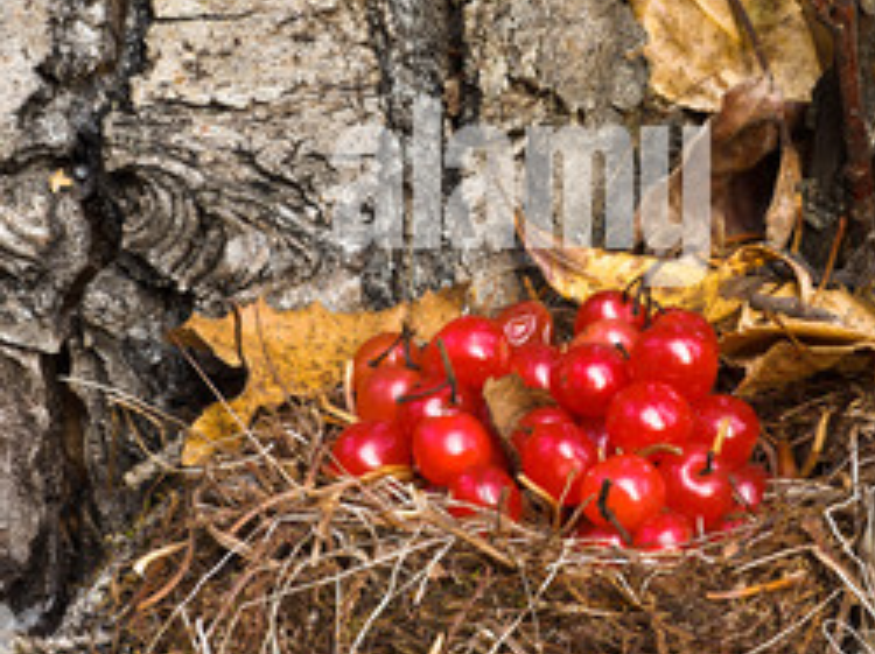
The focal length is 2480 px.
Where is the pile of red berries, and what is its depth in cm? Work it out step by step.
Location: (582, 428)
Edge pixels: (351, 389), (754, 442)
Apparent size = √((754 − 351)² + (442 − 389)²) = 406 px
Actual size ≈ 6.4 cm
Depth = focal length × actual size / apparent size = 2480 × 6.4 / 406 = 39.1 cm
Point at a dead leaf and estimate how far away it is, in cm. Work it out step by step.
Location: (292, 354)
Edge pixels: (183, 442), (467, 288)
Apparent size = √((467 − 183)² + (442 − 288)²) = 323 px
Actual size ≈ 5.4 cm
Depth = focal length × actual size / apparent size = 2480 × 5.4 / 323 = 41.5 cm
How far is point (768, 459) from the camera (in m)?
0.406
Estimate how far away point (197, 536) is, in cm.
39.1
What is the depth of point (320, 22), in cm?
42.6
